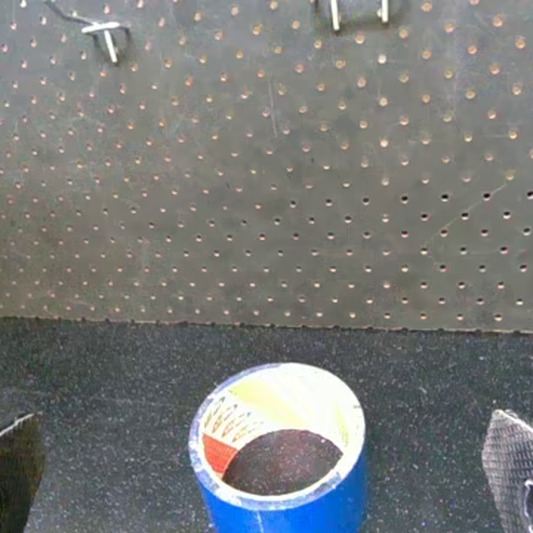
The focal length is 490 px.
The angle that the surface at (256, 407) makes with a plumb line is 3°.
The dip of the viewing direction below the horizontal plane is 28°.
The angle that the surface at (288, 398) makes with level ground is 85°.
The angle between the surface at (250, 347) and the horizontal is 0°.
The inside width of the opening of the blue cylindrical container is 80 millimetres.
